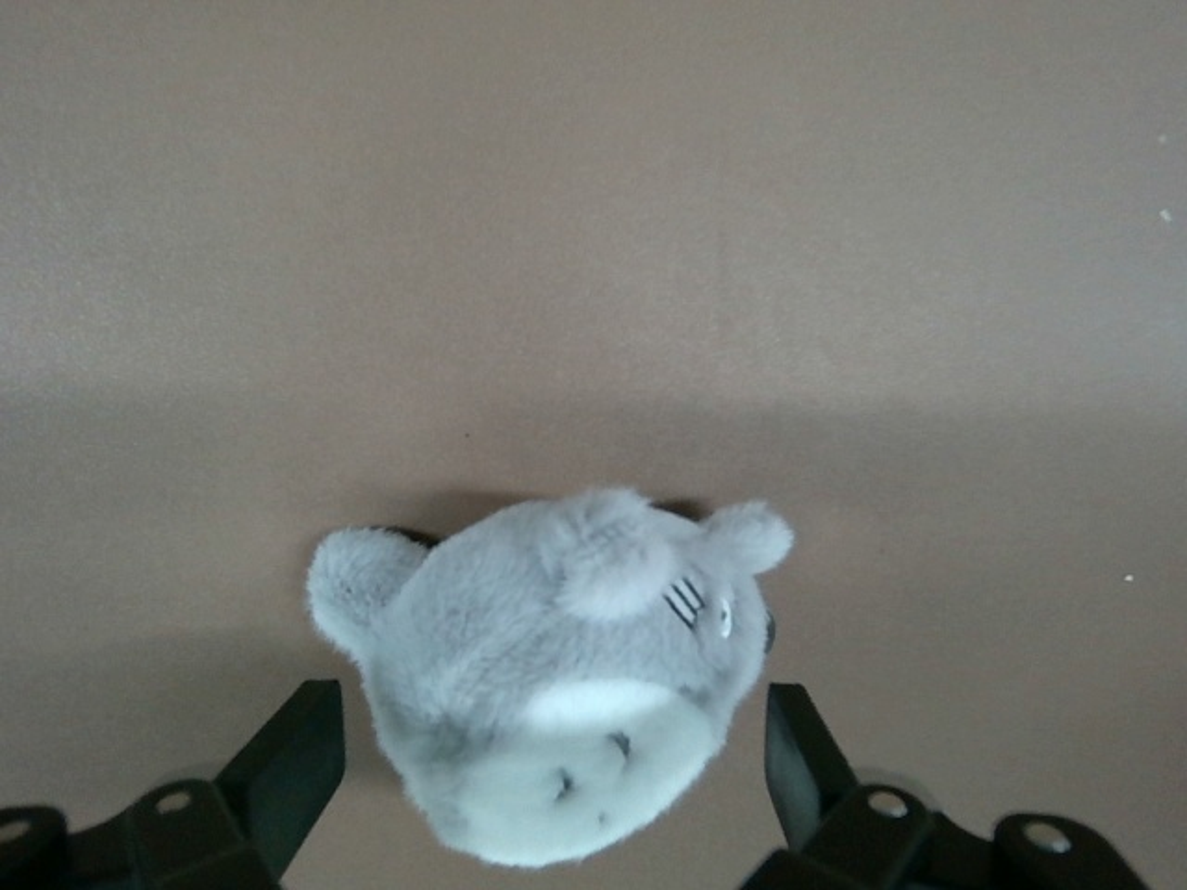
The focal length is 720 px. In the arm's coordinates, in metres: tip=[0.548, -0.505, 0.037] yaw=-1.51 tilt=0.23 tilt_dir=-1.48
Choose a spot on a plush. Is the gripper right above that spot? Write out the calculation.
Plush: at (559, 659)
Going straight down, the gripper lands at: (554, 724)
Error right in the image ≈ -0.003 m
Error up in the image ≈ 0.027 m
Image right, in the arm's axes = (cos(yaw), sin(yaw)) = (cos(-1.51), sin(-1.51)) = (0.061, -0.998)
Image up, in the arm's axes = (-sin(yaw), cos(yaw)) = (0.998, 0.061)
Move = error right · image right + error up · image up = -0.003 · (0.061, -0.998) + 0.027 · (0.998, 0.061) = (0.027, 0.005) m
New position = tip + move = (0.548, -0.505) + (0.027, 0.005) = (0.575, -0.500) m
Length of the move = √(0.027² + 0.005²) = 0.027 m
Lined up (within 0.02 m)? 0.027 ≥ 0.02, so no
